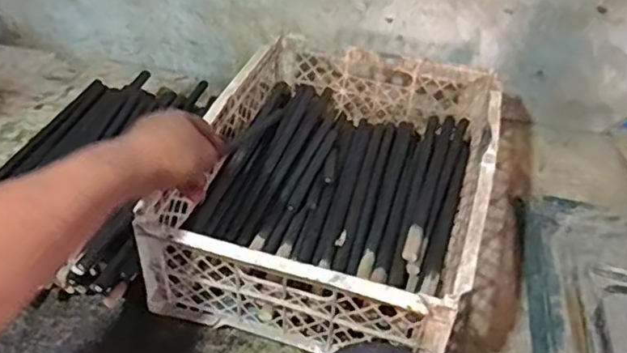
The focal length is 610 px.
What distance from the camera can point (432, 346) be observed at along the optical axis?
55.9cm

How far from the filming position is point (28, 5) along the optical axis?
1038mm

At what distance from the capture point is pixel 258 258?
54.2 cm

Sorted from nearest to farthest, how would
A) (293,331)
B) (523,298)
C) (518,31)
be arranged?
1. (293,331)
2. (523,298)
3. (518,31)

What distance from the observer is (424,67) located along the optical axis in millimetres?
846

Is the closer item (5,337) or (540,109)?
(5,337)

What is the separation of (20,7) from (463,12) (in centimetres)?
74.8

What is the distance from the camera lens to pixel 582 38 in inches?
34.77

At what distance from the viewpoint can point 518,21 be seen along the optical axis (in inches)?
34.74

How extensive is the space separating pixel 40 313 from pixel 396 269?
1.263 ft

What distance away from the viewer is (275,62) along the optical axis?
87.6 centimetres

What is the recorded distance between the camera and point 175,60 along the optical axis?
102.5 cm

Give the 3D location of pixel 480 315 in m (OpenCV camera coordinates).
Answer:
(0.179, 0.151, 0.681)

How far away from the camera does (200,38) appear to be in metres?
1.00

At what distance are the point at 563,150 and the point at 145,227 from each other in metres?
0.64

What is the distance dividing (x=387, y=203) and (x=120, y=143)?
36.1cm

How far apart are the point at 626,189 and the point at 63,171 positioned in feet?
2.48

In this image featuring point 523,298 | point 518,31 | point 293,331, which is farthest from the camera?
point 518,31

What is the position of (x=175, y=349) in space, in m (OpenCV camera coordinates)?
(-0.144, 0.178, 0.618)

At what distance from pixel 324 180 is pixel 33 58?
596mm

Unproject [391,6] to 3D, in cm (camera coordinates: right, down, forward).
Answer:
(11.0, -24.4, 89.9)

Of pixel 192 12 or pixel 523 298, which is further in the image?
pixel 192 12
